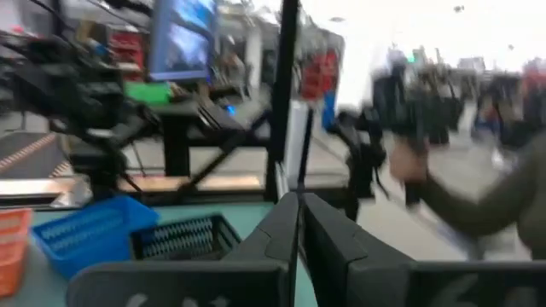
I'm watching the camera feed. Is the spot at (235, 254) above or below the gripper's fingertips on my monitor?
The spot at (235, 254) appears below the gripper's fingertips in the picture.
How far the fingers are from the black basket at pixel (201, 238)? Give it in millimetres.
Something like 416 mm.
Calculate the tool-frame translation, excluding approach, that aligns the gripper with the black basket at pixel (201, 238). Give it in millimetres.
Move the gripper 140 mm to the left and 243 mm down.
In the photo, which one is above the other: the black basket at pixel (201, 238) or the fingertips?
In the photo, the fingertips are above the black basket at pixel (201, 238).
